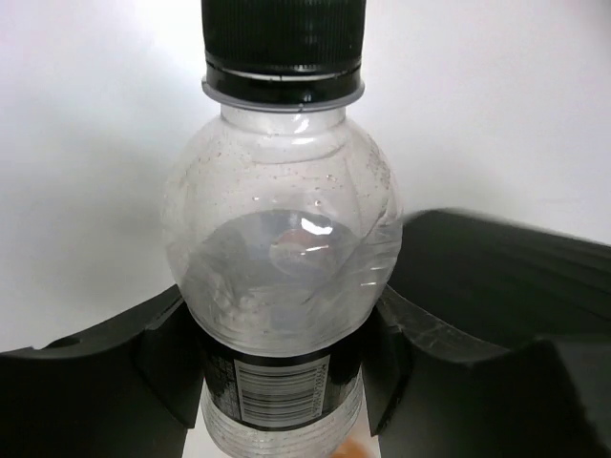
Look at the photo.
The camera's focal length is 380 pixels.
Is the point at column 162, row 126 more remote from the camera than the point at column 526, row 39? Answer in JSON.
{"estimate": false}
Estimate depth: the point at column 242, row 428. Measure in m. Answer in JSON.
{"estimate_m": 0.105}
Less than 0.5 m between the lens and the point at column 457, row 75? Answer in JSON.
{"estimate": true}
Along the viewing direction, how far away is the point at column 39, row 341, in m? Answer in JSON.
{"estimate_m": 0.302}
